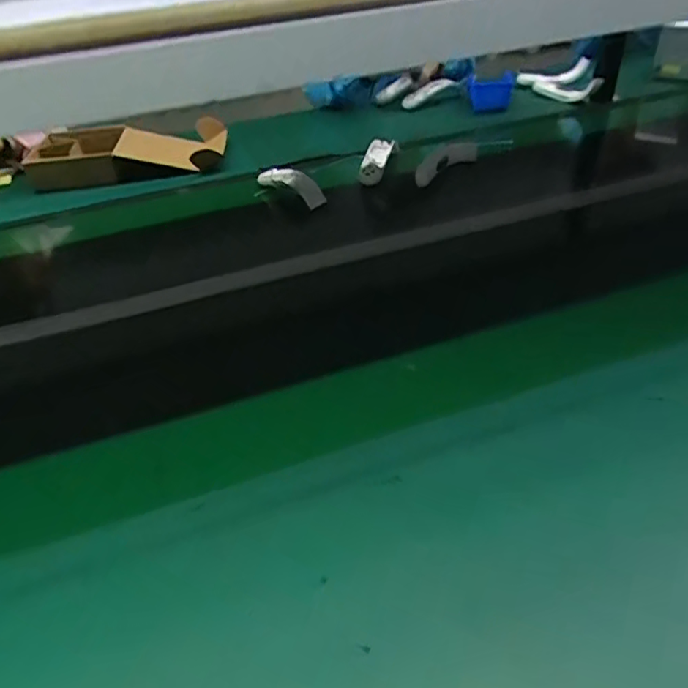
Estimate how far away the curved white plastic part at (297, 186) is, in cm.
116.7
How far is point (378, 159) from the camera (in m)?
1.21
